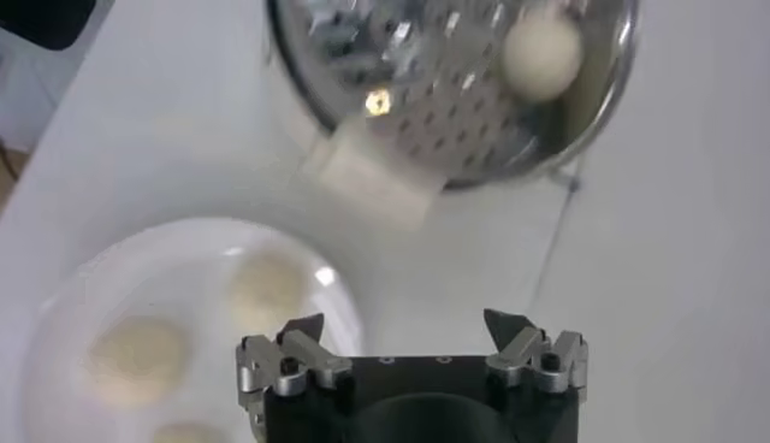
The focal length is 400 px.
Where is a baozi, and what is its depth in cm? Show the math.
Pixel: (540, 54)
Opposite edges: (513, 27), (570, 84)
Apparent span = √((570 - 513)² + (84 - 27)²) = 81 px
Physical span ≈ 7.2 cm
Depth = focal length × physical span / apparent span = 400 × 7.2 / 81 = 35.6 cm
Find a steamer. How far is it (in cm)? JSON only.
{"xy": [457, 89], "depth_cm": 34.8}
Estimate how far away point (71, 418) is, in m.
0.365
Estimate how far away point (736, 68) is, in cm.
69.3
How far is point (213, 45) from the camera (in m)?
0.409
